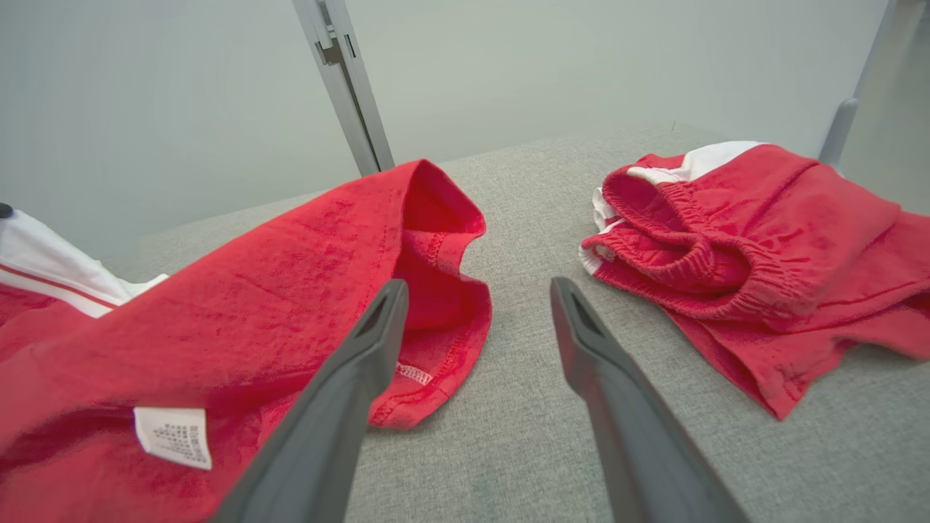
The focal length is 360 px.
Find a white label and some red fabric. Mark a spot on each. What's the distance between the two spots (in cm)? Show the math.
White label: pixel (169, 427), depth ~ 14.3 cm
Red fabric: pixel (218, 343), depth ~ 15.6 cm
Difference across the image ~ 3.4 cm
Depth difference = 15.6 - 14.3 = 1.3 cm
Total distance = sqrt(difference across the image**2 + depth difference**2) = sqrt(3.4**2 + 1.3**2) = 3.6 cm
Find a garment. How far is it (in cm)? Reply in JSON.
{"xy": [776, 258], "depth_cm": 15.7}
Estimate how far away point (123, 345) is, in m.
0.143
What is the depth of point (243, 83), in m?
0.613
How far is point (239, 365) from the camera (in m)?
0.158
